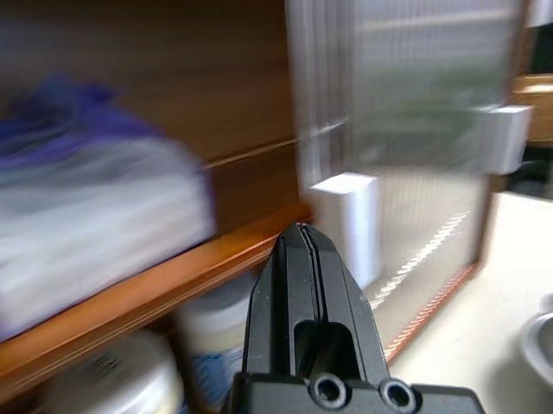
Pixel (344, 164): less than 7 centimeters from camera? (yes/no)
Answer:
No
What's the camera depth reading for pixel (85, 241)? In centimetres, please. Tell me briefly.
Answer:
Along the camera's viewing axis, pixel (85, 241) is 11.1 centimeters out.
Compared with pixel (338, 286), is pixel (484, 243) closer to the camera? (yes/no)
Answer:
No
